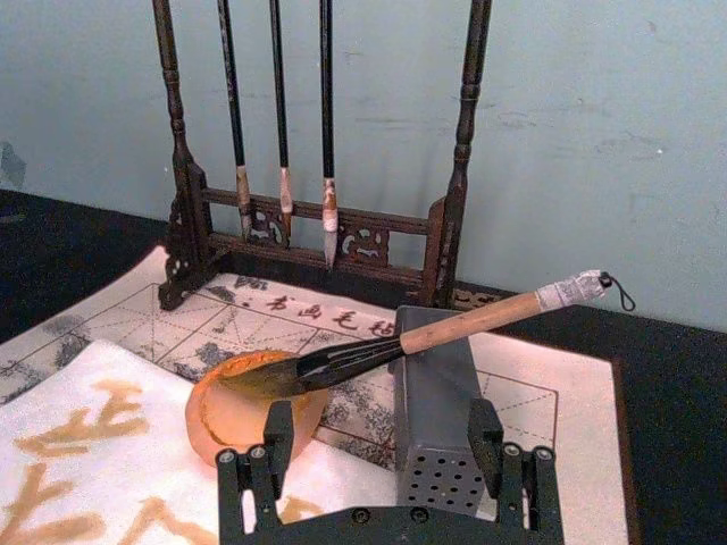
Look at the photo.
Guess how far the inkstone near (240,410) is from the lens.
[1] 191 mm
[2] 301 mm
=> 2
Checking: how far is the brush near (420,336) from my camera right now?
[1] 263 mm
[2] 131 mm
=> 1
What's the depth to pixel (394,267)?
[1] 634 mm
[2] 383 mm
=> 2
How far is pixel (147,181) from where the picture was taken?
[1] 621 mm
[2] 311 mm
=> 1
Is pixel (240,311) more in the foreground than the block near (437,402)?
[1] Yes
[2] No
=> 2
